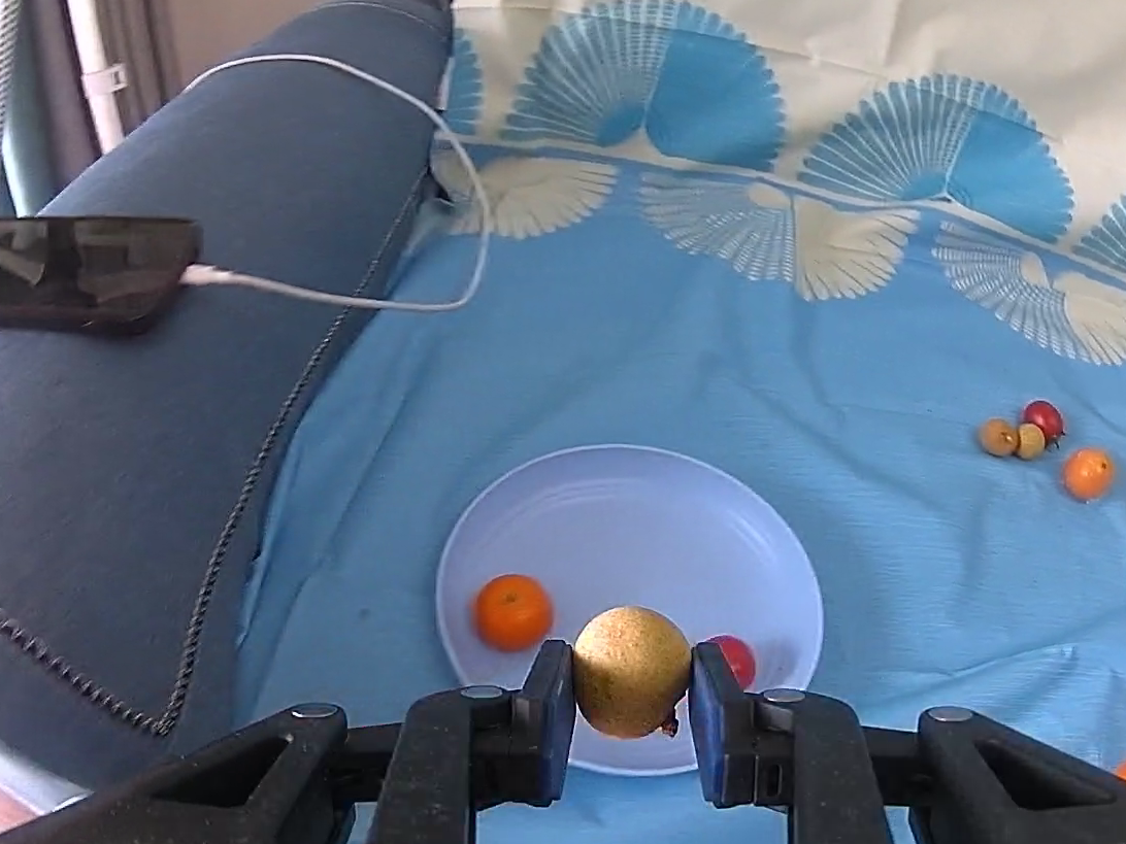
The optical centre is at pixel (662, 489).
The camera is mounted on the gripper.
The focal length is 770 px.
pos of the black phone relative to cam, x right, y down, z forward, in inches
Answer: (-10.5, -3.7, 10.6)
Along the camera axes (x right, y down, z forward), how far is the small orange citrus from the camera in each direction? Give signed values in inches.
Answer: (-2.2, 2.5, 13.8)
